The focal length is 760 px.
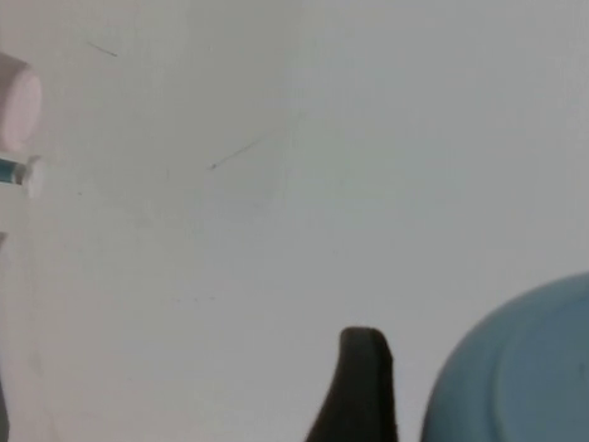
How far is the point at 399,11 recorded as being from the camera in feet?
1.73

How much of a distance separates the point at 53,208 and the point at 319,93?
0.27 meters

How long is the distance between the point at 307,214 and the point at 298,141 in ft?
0.21

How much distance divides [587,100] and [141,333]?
44.4 centimetres

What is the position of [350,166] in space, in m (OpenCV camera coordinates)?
(0.044, -0.042, 0.595)

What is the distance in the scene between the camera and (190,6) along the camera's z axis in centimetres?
55.7

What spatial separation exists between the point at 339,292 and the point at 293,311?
0.156 feet

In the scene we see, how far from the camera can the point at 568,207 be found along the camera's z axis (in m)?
0.57

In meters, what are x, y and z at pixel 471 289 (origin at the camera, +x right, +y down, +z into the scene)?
(0.145, 0.056, 0.630)

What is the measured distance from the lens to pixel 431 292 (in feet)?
2.10

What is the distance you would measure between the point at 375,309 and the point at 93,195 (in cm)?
26.1

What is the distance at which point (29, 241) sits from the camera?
27.72 inches

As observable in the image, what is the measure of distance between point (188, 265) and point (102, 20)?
0.22m

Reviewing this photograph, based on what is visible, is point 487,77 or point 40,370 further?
point 40,370

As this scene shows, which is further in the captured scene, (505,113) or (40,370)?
(40,370)

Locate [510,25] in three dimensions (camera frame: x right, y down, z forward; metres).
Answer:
(0.146, -0.133, 0.515)

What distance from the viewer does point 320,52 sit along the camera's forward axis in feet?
1.81

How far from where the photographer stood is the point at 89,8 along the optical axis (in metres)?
0.57

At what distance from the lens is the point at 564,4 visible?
501 millimetres

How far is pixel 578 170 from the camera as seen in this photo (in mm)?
559
